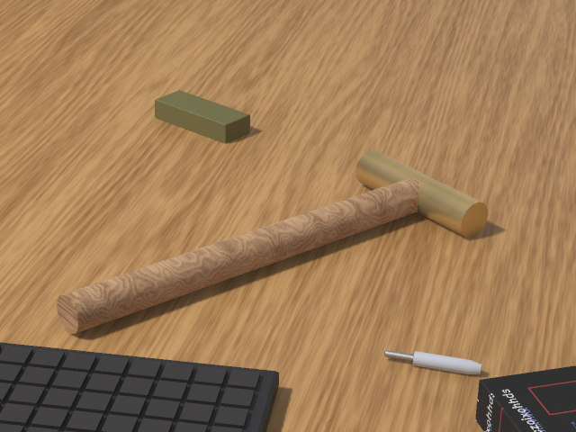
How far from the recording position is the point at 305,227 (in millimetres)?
979

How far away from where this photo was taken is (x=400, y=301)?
0.938m

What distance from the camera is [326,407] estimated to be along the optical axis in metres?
0.826

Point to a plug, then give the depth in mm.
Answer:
(438, 362), 860 mm

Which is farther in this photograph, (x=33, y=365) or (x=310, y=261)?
(x=310, y=261)

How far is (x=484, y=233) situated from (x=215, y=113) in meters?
0.259

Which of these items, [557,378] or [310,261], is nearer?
[557,378]

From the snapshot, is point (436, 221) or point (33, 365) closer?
point (33, 365)

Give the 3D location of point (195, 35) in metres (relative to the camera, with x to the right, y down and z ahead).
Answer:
(-0.088, -0.171, 1.386)

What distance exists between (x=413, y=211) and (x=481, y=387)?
259 millimetres

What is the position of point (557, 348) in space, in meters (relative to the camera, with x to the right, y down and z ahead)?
(0.164, 0.081, 0.891)

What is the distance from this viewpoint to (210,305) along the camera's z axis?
0.926 m

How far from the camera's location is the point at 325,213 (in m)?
0.993

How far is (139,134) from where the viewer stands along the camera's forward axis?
116.9 centimetres

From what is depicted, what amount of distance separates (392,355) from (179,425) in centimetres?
15.4

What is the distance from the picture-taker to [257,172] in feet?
3.643

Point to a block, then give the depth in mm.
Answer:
(202, 116), 1163 mm

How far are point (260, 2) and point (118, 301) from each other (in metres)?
0.654

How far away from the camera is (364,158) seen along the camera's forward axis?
42.53 inches
